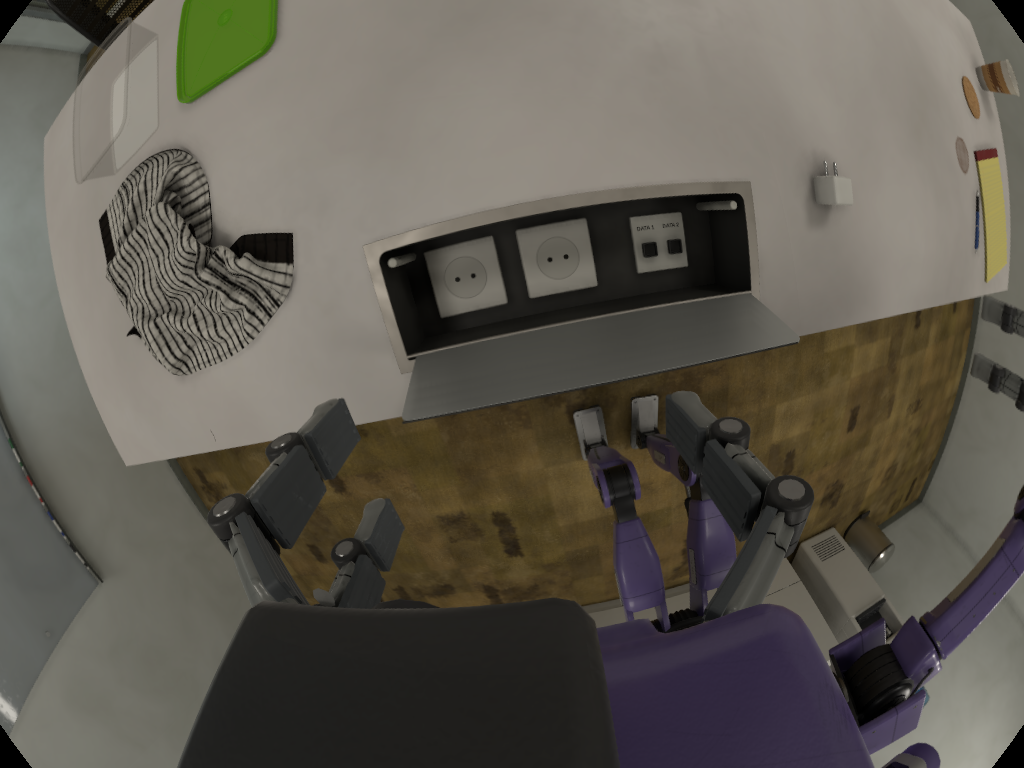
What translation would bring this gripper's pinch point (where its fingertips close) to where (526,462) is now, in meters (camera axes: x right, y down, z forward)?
(0.051, 0.262, 1.183)

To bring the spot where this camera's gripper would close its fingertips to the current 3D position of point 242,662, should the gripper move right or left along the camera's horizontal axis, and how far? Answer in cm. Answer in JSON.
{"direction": "left", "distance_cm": 2.3}

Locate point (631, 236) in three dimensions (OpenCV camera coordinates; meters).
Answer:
(0.144, -0.178, 0.407)

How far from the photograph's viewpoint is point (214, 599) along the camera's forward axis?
131.3cm

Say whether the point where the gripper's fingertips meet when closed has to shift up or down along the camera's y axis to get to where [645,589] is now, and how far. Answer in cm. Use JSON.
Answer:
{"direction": "down", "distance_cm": 43.0}

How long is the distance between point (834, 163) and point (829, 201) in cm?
5.4

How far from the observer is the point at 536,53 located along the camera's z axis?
25.3 centimetres

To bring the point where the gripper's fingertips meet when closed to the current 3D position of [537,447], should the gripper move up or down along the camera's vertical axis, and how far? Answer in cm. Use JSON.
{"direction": "down", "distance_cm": 20.1}

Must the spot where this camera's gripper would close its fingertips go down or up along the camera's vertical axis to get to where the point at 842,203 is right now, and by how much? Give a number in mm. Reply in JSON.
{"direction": "up", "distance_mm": 228}

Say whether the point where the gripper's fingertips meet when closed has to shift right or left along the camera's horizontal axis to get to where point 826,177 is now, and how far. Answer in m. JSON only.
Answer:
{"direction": "right", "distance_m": 0.353}

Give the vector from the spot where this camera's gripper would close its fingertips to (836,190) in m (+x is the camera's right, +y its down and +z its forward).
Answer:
(0.357, -0.240, 0.105)

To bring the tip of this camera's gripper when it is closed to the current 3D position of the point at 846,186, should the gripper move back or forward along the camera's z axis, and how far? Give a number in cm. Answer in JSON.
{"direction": "forward", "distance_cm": 10.0}

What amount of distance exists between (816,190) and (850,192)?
0.045 m

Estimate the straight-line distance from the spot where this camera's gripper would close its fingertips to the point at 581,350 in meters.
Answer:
0.190

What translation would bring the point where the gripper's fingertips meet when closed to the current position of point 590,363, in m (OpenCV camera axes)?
(0.064, -0.043, 0.155)

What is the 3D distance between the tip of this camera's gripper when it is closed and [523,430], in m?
1.137

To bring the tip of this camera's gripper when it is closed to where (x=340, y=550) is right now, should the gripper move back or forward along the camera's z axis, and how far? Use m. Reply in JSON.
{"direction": "back", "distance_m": 0.020}

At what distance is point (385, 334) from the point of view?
367 mm

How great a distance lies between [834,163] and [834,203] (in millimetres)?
57

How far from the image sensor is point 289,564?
1640 mm
